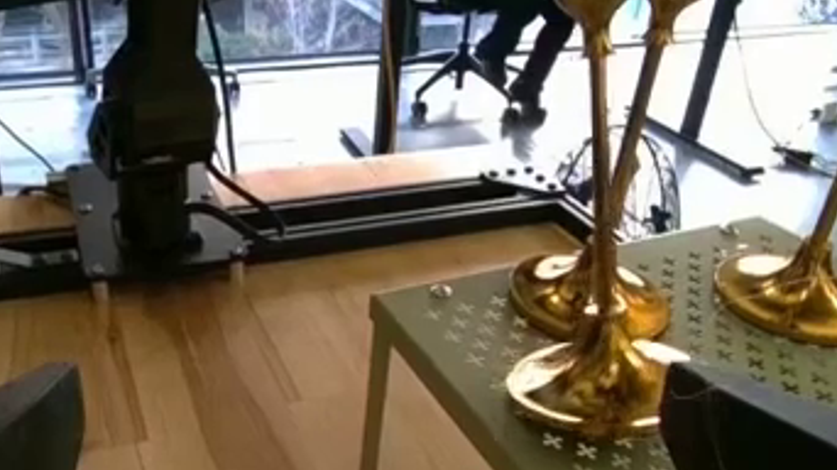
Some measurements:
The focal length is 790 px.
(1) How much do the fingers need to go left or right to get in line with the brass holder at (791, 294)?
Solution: Right by 0.192 m.
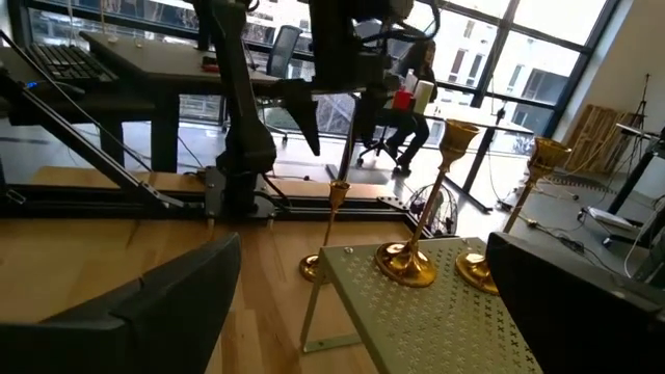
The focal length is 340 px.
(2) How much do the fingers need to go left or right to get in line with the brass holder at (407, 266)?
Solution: Right by 0.060 m.
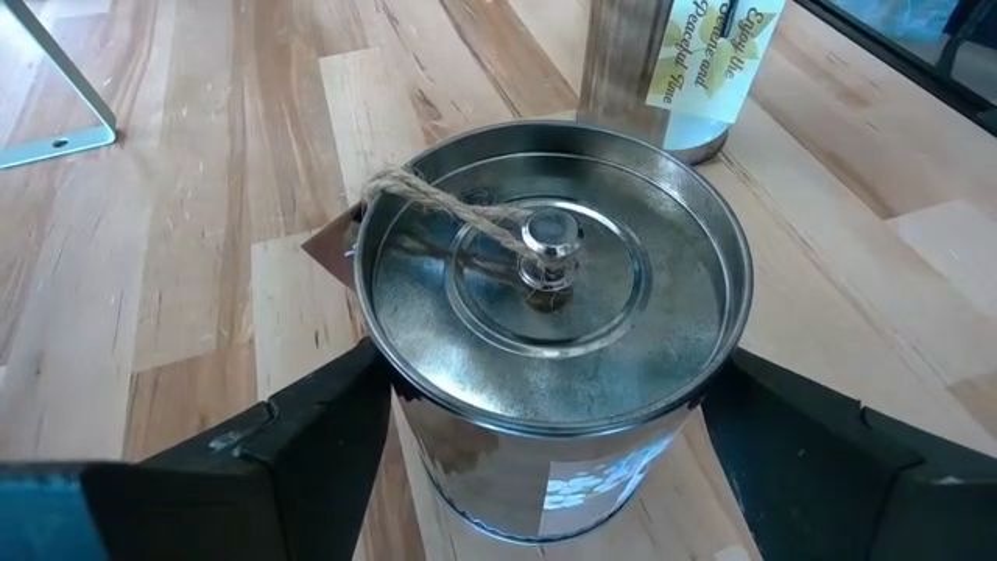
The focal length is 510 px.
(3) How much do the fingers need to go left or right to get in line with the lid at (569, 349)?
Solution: Right by 0.002 m.
